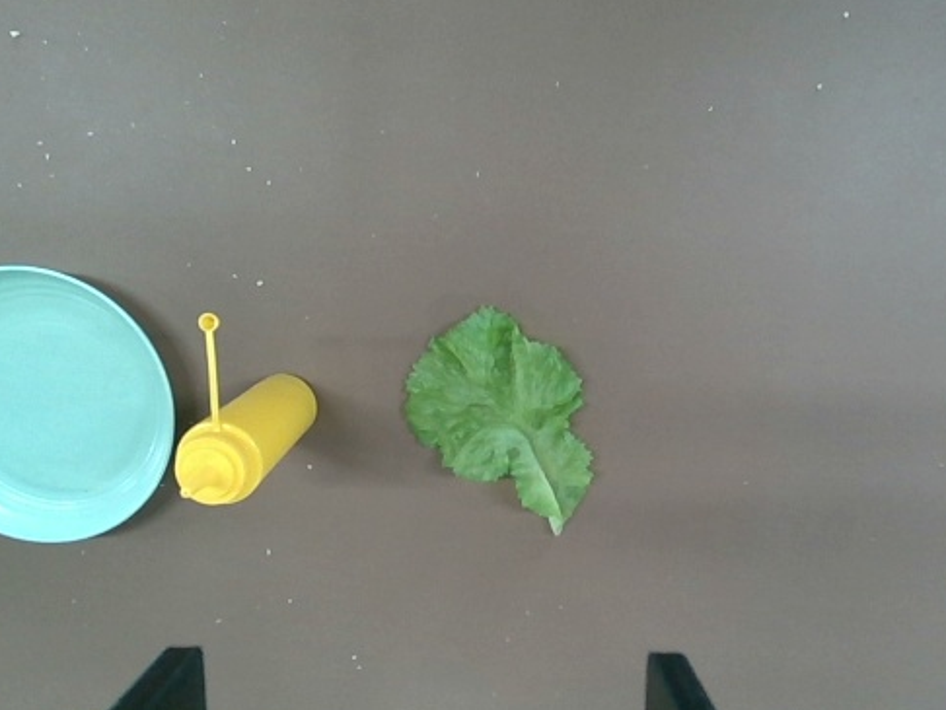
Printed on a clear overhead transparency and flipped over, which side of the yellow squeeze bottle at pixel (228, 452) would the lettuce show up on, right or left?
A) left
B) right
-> A
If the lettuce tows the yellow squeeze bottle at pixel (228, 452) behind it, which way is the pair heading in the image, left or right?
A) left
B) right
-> B
